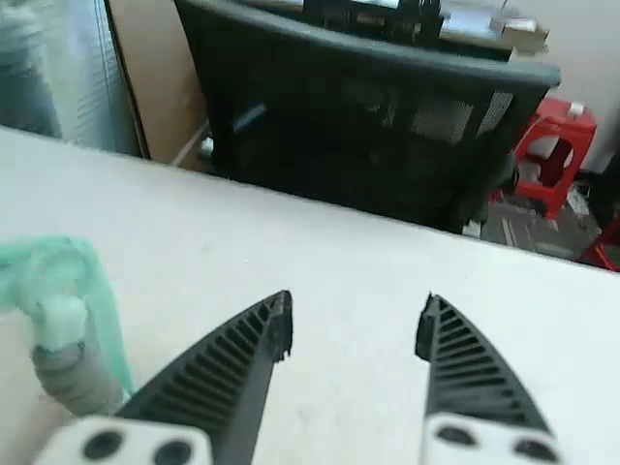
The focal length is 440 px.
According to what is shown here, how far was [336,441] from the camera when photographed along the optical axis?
0.330 metres

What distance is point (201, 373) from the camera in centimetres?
9.7

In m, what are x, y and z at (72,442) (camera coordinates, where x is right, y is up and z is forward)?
(-0.040, -0.034, 0.071)

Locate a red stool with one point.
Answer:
(554, 145)

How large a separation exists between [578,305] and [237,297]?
0.374 metres

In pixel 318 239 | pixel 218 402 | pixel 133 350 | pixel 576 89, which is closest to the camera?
pixel 218 402

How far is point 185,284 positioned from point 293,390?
5.80 inches

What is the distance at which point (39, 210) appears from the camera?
471mm

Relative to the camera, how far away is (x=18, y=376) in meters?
0.334

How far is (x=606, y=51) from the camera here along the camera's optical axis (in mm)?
1975

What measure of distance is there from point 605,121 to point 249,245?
2292mm

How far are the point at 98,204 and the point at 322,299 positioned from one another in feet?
0.896

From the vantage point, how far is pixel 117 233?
0.456m

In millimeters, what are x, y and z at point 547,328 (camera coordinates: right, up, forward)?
(236, -99, 453)

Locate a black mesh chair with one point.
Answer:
(367, 107)

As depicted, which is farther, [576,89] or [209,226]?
[576,89]

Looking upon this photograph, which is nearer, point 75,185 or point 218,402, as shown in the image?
point 218,402

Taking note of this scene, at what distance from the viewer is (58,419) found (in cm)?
31.7

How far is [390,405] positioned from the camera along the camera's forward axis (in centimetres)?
35.6
